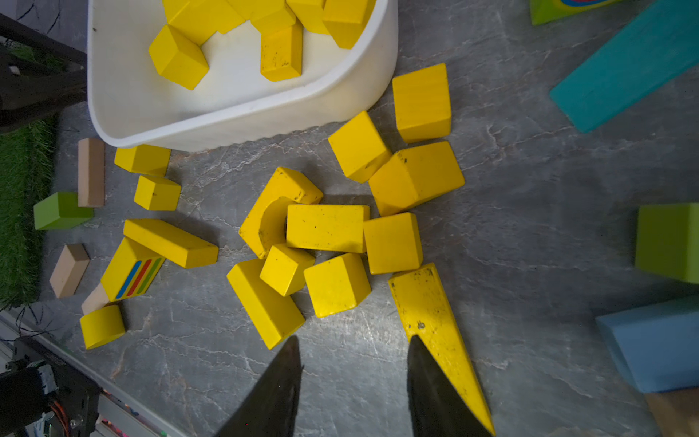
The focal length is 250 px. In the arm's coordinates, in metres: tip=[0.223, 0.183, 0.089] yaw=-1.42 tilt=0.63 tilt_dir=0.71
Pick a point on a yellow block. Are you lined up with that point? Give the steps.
Yellow block: pixel (426, 313)
Where the gripper would land, going straight down: (393, 299)
Error right in the image ≈ 0.023 m
Error up in the image ≈ -0.001 m
Image right, in the arm's axes = (cos(yaw), sin(yaw)) = (cos(-1.42), sin(-1.42)) = (0.150, -0.989)
Image up, in the arm's axes = (-sin(yaw), cos(yaw)) = (0.989, 0.150)
Move = error right · image right + error up · image up = 0.023 · (0.150, -0.989) + (-0.001) · (0.989, 0.150) = (0.002, -0.023) m
New position = tip + move = (0.223, 0.183) + (0.002, -0.023) = (0.225, 0.160) m
Distance to move = √(0.002² + (-0.023)²) = 0.023 m
Lined up (within 0.02 m)? 0.023 ≥ 0.02, so no
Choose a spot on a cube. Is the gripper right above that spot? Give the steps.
Cube: pixel (336, 279)
Where the gripper would land, going straight down: (393, 299)
Error right in the image ≈ -0.029 m
Error up in the image ≈ 0.016 m
Image right, in the arm's axes = (cos(yaw), sin(yaw)) = (cos(-1.42), sin(-1.42)) = (0.150, -0.989)
Image up, in the arm's axes = (-sin(yaw), cos(yaw)) = (0.989, 0.150)
Move = error right · image right + error up · image up = -0.029 · (0.150, -0.989) + 0.016 · (0.989, 0.150) = (0.011, 0.031) m
New position = tip + move = (0.223, 0.183) + (0.011, 0.031) = (0.234, 0.214) m
Distance to move = √(0.011² + 0.031²) = 0.033 m
Lined up (within 0.02 m)? 0.033 ≥ 0.02, so no
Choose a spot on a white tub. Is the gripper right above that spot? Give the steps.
White tub: pixel (239, 108)
Where the gripper would land, going straight down: (393, 299)
Error right in the image ≈ -0.071 m
Error up in the image ≈ 0.106 m
Image right, in the arm's axes = (cos(yaw), sin(yaw)) = (cos(-1.42), sin(-1.42)) = (0.150, -0.989)
Image up, in the arm's axes = (-sin(yaw), cos(yaw)) = (0.989, 0.150)
Move = error right · image right + error up · image up = -0.071 · (0.150, -0.989) + 0.106 · (0.989, 0.150) = (0.094, 0.086) m
New position = tip + move = (0.223, 0.183) + (0.094, 0.086) = (0.317, 0.269) m
Distance to move = √(0.094² + 0.086²) = 0.127 m
Lined up (within 0.02 m)? 0.127 ≥ 0.02, so no
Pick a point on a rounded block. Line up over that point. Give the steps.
Rounded block: pixel (100, 323)
Where the gripper would land, going straight down: (393, 299)
Error right in the image ≈ -0.302 m
Error up in the image ≈ -0.051 m
Image right, in the arm's axes = (cos(yaw), sin(yaw)) = (cos(-1.42), sin(-1.42)) = (0.150, -0.989)
Image up, in the arm's axes = (-sin(yaw), cos(yaw)) = (0.989, 0.150)
Move = error right · image right + error up · image up = -0.302 · (0.150, -0.989) + (-0.051) · (0.989, 0.150) = (-0.096, 0.291) m
New position = tip + move = (0.223, 0.183) + (-0.096, 0.291) = (0.127, 0.474) m
Distance to move = √((-0.096)² + 0.291²) = 0.306 m
Lined up already (within 0.02 m)? 0.306 ≥ 0.02, so no
